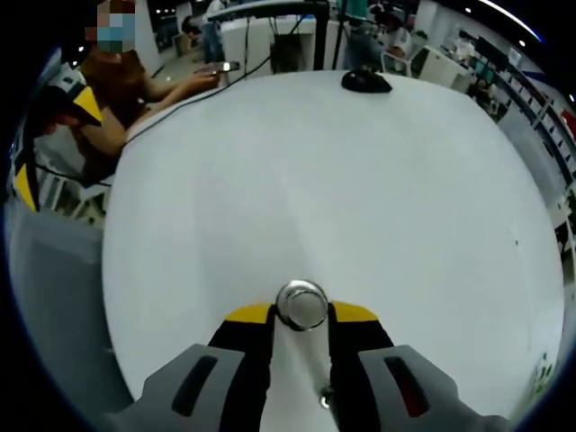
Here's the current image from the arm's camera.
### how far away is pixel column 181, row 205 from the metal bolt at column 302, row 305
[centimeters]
~15.3 centimeters

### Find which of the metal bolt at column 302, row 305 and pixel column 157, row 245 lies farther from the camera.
pixel column 157, row 245

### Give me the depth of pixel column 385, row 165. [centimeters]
~19.8 centimeters

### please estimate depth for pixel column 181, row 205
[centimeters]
~17.4 centimeters

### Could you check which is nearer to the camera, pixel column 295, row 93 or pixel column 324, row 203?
pixel column 324, row 203

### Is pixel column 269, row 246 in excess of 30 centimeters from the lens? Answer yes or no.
no

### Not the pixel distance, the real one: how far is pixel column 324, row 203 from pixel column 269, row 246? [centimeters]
~6.3 centimeters

